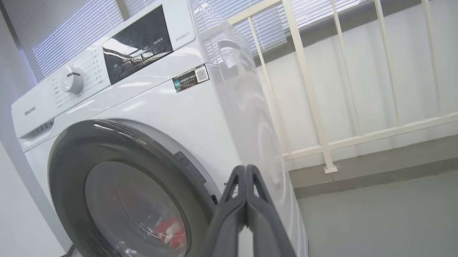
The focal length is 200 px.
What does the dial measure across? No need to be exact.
2 inches
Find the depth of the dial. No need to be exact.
14 inches
